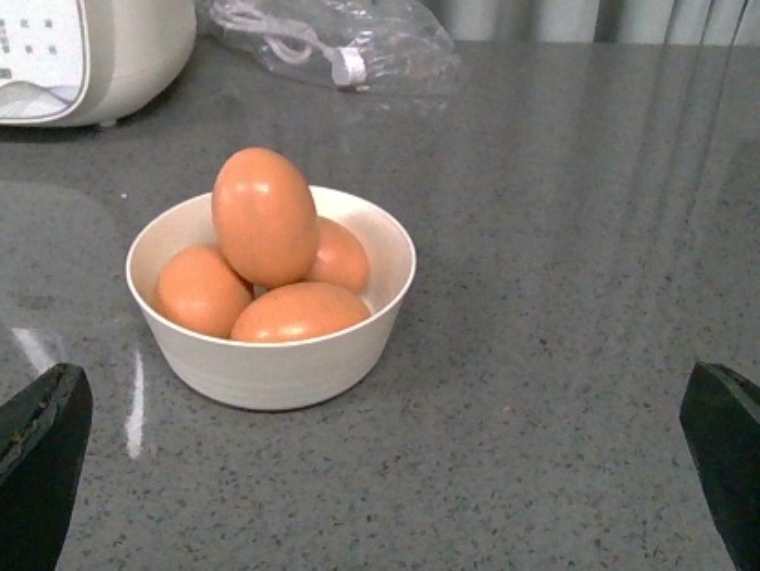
### Seen in this image, does the gripper lie left or right of the white bowl at column 278, row 368?
right

### In the displayed image, does the white bowl at column 278, row 368 lie down or up relative to the topmost egg at column 265, row 215?
down

### Would you say my fingertips are to the right of the topmost egg at column 265, row 215?
yes

